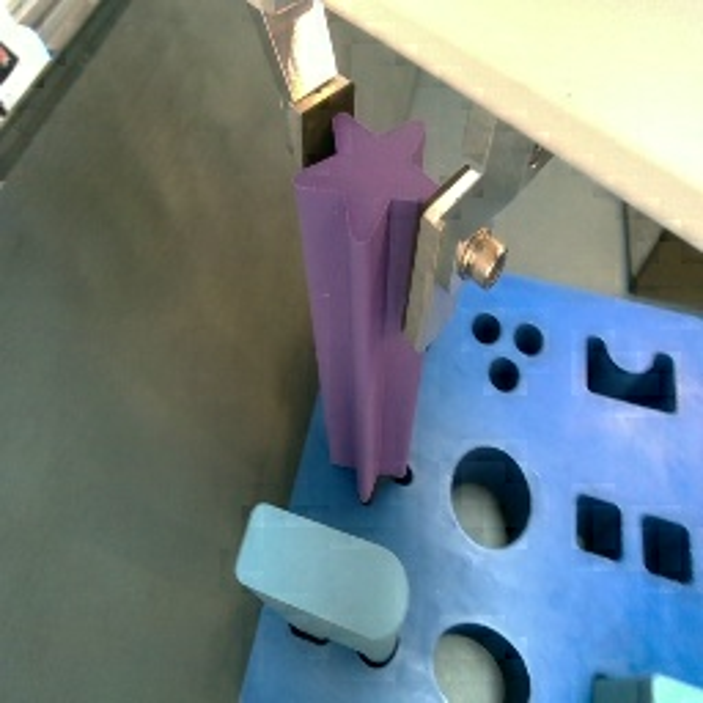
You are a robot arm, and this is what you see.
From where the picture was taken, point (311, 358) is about 12 inches away.
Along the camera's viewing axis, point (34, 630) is 7 inches out.
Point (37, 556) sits 7 inches from the camera.
